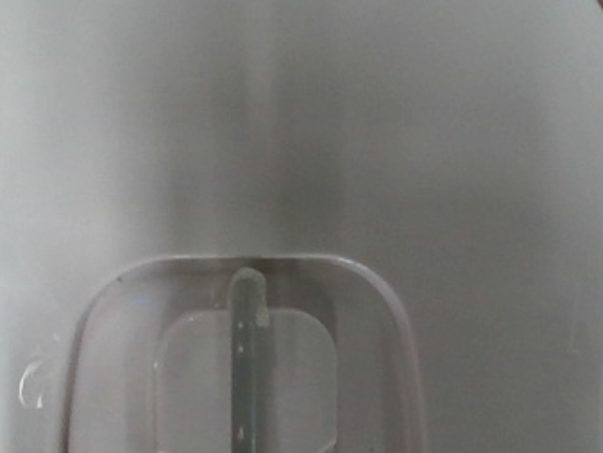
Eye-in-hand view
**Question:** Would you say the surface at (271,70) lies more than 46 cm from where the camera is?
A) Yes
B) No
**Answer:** B) No

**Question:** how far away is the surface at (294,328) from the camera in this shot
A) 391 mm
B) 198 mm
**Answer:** B) 198 mm

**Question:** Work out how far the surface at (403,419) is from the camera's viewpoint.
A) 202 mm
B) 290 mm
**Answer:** A) 202 mm

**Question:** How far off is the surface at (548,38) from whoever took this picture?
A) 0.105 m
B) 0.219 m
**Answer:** B) 0.219 m

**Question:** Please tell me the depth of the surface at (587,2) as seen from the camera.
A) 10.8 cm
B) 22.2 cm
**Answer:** B) 22.2 cm

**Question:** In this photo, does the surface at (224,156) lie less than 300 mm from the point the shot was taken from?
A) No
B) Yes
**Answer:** B) Yes

